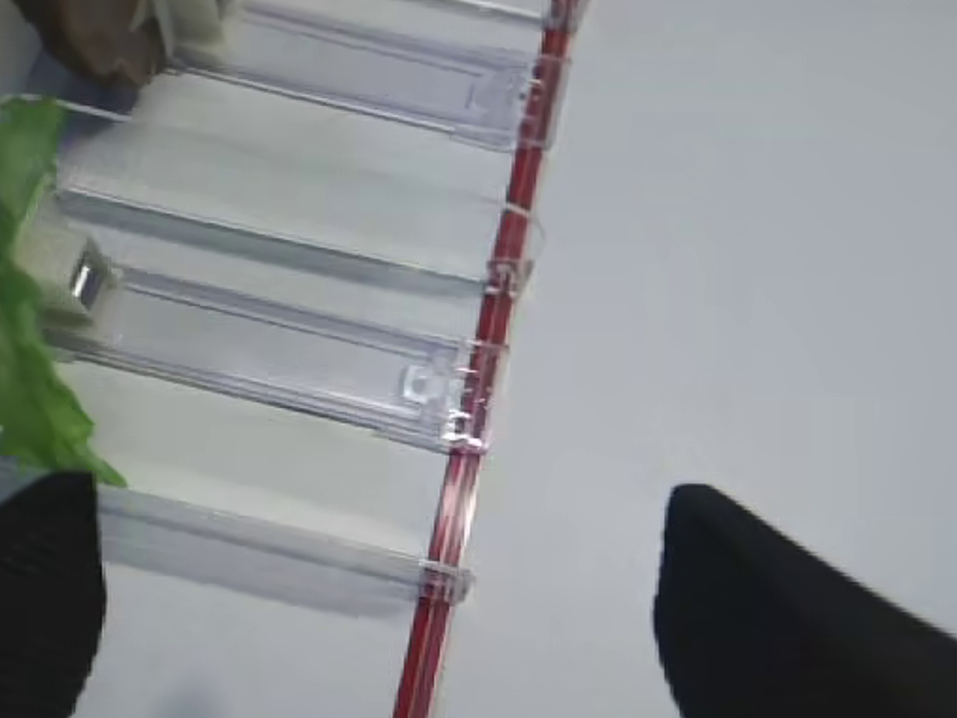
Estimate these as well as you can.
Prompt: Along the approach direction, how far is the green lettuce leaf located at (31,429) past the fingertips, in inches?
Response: 5.1 in.

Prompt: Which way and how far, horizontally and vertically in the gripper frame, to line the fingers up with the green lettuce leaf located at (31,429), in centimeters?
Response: 10.2 cm to the left and 5.3 cm down.

